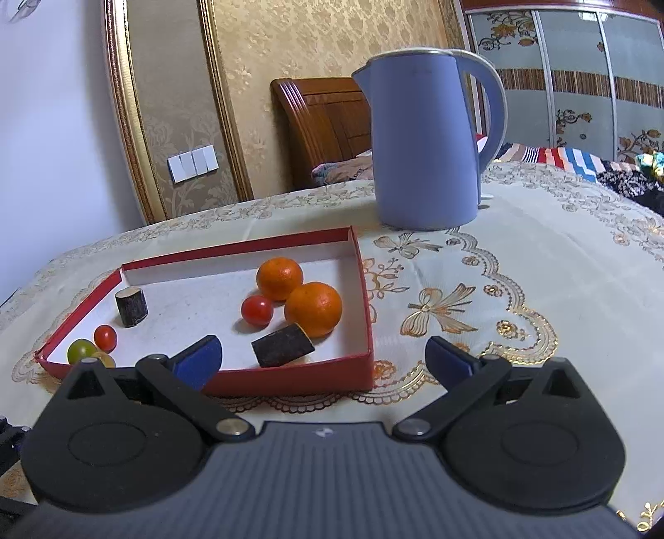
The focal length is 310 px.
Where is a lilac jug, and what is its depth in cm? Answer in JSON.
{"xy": [430, 165], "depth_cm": 34.4}
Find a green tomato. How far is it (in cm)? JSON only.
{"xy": [81, 348], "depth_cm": 21.1}
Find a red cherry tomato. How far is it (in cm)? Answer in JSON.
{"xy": [257, 309], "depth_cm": 24.4}
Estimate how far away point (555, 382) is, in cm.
6.8
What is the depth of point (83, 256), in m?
0.581
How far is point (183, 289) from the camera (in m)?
0.336
